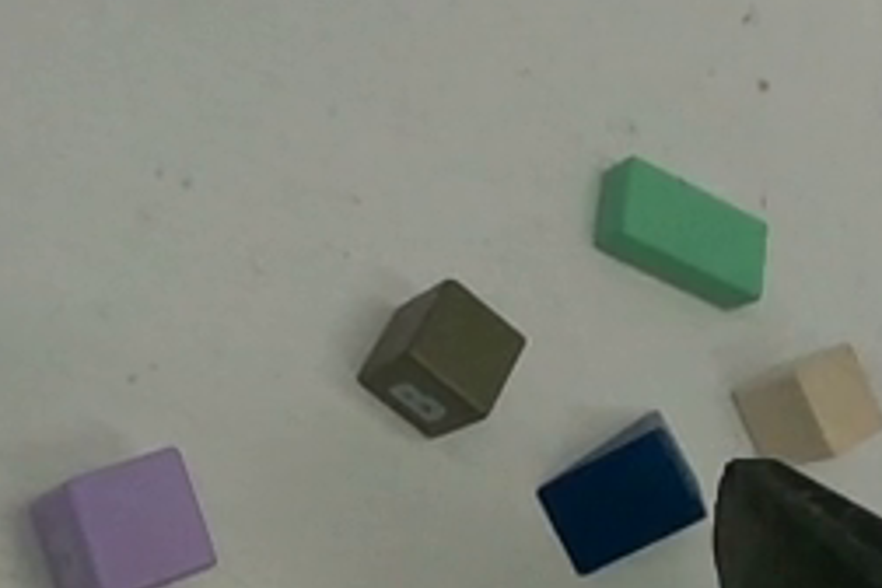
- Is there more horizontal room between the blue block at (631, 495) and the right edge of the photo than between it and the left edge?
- no
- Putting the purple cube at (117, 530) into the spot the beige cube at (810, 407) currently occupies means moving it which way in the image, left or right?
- right
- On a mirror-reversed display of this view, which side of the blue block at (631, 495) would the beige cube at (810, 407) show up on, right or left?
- left
